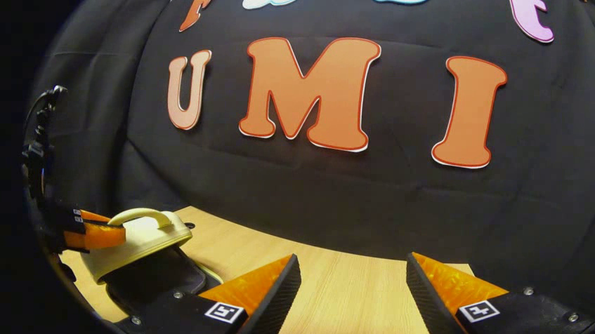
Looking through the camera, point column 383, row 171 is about 49 cm away.
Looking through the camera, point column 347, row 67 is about 45 cm away.
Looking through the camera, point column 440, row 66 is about 37 cm away.
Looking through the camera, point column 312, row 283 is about 51 cm away.
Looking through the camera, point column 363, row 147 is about 49 cm away.
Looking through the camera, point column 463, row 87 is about 36 cm away.
